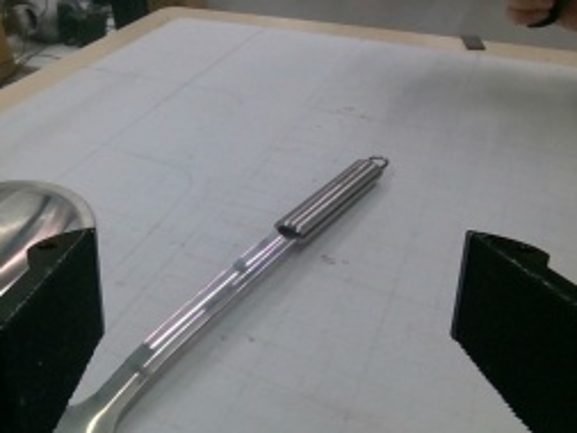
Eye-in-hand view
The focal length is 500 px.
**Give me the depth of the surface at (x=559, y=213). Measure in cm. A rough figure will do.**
about 34 centimeters

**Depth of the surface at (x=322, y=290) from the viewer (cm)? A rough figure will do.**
about 28 centimeters

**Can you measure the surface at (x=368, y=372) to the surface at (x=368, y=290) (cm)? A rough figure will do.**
about 5 centimeters

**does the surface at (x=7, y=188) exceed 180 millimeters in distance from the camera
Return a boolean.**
true

